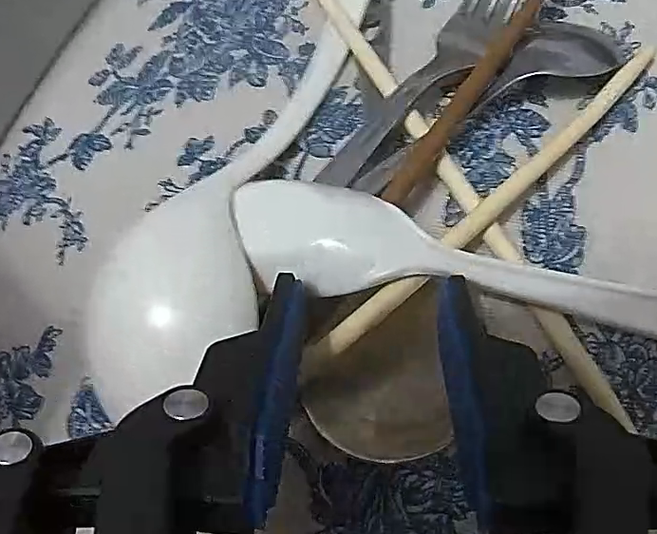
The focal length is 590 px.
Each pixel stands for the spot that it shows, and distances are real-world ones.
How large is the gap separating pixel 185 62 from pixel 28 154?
0.07 m

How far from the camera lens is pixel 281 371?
98mm

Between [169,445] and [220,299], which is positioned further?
[220,299]

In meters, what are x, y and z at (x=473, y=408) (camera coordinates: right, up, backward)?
(0.021, -0.022, -0.085)

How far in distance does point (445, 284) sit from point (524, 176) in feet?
0.14

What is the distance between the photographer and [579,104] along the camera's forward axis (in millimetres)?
156

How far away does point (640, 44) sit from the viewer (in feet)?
0.53

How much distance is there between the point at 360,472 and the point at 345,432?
1.0 cm

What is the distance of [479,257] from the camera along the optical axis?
128 millimetres

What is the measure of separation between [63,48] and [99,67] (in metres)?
0.03

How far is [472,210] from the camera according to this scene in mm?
139

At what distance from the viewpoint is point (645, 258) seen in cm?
13.4

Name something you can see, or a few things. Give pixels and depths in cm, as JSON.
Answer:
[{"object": "white spoon", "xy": [470, 261], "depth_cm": 12.7}, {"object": "white ladle", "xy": [176, 271], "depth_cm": 12.9}, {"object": "metal spoon bowl", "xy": [375, 392], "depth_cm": 13.3}, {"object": "metal fork", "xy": [470, 22], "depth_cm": 17.1}]

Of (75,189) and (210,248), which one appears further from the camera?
(75,189)

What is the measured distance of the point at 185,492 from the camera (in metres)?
0.07

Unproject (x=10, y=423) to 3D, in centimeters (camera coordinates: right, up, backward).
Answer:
(-9.1, -4.9, -14.8)

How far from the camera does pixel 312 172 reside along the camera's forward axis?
16.4 cm

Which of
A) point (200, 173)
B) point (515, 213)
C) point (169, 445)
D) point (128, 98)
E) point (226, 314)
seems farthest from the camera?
point (128, 98)
